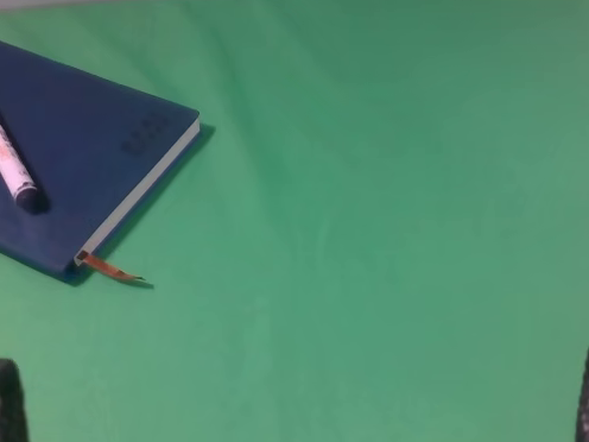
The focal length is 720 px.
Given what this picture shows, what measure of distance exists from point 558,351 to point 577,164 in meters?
0.151

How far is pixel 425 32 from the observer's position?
23.56 inches

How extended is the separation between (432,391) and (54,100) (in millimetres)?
342

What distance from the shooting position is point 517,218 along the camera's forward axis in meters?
0.471

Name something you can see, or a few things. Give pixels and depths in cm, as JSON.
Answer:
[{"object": "notebook", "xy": [96, 127], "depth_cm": 51.6}, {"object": "pen", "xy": [1, 151], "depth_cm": 48.3}]

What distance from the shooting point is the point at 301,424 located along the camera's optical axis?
0.382 meters

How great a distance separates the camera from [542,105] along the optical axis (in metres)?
0.540

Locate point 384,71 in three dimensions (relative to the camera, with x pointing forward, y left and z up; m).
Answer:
(0.566, -0.070, 0.117)

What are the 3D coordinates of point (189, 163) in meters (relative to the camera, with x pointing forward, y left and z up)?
(0.505, 0.074, 0.040)

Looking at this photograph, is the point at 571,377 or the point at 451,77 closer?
the point at 571,377

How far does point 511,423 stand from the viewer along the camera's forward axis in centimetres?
38.2

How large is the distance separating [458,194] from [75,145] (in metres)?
0.266

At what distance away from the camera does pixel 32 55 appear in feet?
1.874

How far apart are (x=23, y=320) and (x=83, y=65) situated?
23.7 centimetres

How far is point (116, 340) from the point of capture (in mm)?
414

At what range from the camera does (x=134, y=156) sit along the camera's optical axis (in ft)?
1.627

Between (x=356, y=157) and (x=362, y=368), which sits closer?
(x=362, y=368)

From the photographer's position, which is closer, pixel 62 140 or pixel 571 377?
pixel 571 377
